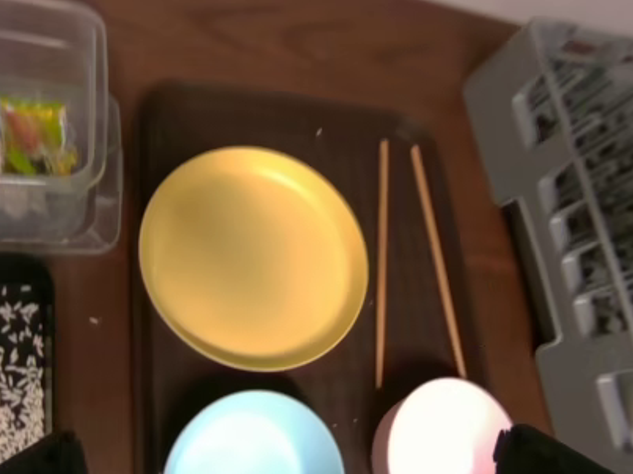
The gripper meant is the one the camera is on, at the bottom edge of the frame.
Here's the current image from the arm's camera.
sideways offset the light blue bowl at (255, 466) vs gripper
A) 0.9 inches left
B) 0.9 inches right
A) 0.9 inches left
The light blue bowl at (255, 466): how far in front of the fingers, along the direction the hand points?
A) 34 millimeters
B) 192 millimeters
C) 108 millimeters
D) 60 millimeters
B) 192 millimeters
